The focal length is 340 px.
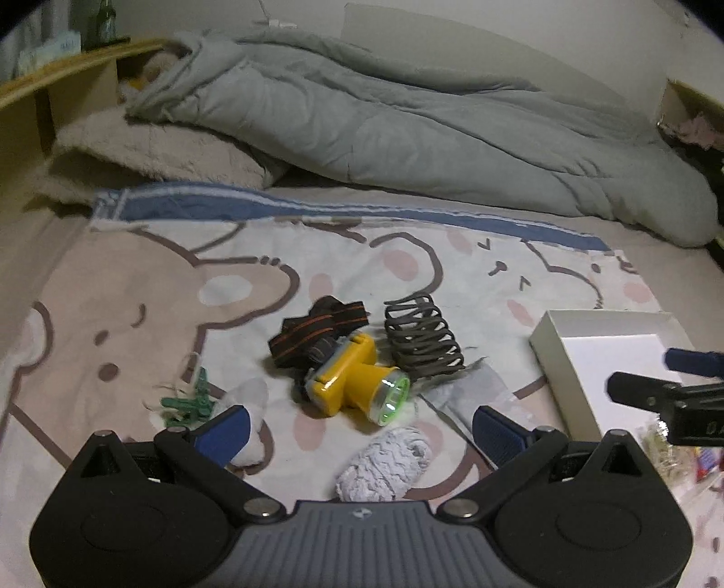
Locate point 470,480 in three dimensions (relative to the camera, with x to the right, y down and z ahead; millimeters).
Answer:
(96, 131, 266)

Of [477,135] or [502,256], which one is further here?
[477,135]

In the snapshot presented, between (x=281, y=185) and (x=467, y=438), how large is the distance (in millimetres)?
563

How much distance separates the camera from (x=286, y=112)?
48.3cm

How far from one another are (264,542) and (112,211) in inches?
23.02

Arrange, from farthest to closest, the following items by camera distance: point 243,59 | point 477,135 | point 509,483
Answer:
point 477,135 > point 243,59 > point 509,483

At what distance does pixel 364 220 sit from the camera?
17.75 inches

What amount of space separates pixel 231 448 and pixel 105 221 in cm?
50.5

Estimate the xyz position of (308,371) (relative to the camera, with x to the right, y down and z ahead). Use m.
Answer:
(-0.047, 0.036, 0.299)

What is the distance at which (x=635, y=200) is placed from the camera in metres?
0.662

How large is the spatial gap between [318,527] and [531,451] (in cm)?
5.9

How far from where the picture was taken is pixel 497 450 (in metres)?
0.111

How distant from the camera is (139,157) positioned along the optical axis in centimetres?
40.2

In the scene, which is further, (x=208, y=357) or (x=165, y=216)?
(x=165, y=216)

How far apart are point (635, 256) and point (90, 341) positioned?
1.059m

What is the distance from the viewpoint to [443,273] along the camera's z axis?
16.94 inches

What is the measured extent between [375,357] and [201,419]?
169mm

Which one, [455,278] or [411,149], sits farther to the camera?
[411,149]

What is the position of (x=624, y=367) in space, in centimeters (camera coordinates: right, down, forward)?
(37.1, 5.2, 37.0)

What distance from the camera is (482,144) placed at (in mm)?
604

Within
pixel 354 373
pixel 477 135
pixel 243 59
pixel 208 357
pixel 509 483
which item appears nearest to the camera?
pixel 509 483

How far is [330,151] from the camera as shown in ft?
1.778

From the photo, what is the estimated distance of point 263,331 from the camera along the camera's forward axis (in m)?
0.353
